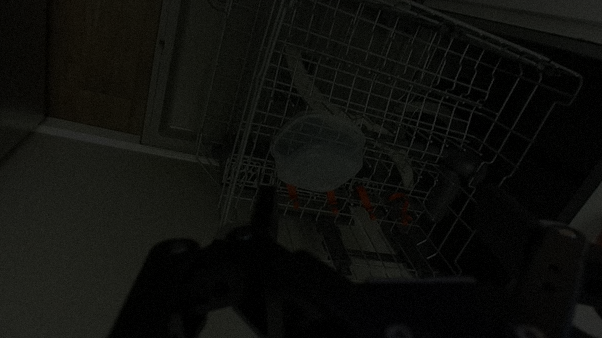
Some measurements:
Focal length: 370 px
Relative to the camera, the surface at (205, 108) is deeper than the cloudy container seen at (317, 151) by 18 inches.
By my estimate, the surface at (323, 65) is 27 inches from the camera.
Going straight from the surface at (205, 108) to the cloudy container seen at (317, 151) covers 22 inches.
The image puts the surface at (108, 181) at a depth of 39 inches.
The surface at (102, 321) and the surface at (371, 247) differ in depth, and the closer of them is the surface at (102, 321).
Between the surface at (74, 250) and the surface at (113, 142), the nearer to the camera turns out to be the surface at (74, 250).
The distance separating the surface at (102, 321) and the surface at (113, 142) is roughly 26 inches.
